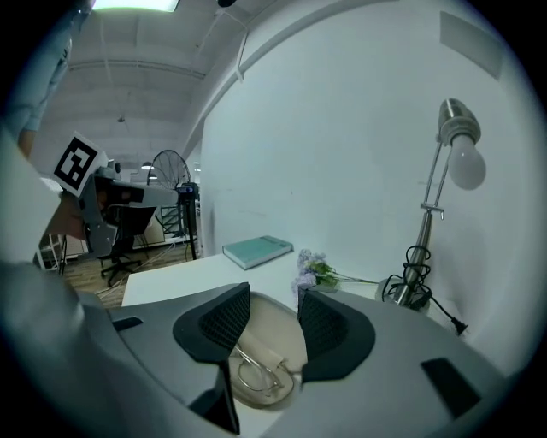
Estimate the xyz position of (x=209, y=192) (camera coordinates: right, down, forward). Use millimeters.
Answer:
(-668, -295, 1249)

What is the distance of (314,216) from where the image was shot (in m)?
0.464

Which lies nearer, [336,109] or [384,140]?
[384,140]

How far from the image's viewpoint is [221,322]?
6.3 cm

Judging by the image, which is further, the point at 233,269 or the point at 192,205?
the point at 192,205

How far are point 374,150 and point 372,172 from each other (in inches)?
2.69

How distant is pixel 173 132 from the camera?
282.9cm

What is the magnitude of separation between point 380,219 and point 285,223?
1.206 feet

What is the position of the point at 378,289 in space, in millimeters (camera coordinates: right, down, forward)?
(278, 185, 266)

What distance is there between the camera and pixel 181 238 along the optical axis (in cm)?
233.0

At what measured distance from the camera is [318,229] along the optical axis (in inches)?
18.05

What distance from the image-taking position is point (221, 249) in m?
1.147

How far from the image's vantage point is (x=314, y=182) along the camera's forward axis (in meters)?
0.451

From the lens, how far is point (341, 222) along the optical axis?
0.396 m

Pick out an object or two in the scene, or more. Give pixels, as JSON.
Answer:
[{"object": "case", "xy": [271, 332]}]

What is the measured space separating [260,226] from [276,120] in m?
0.554

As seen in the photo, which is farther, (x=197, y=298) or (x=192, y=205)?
(x=192, y=205)

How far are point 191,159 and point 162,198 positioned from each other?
376.4 cm
